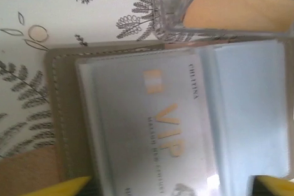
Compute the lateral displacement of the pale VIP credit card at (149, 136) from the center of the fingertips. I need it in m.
0.012m left
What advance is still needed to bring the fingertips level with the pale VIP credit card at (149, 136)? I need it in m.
0.030m
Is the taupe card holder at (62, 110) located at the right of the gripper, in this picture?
No
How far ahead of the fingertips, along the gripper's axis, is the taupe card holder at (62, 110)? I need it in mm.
26mm
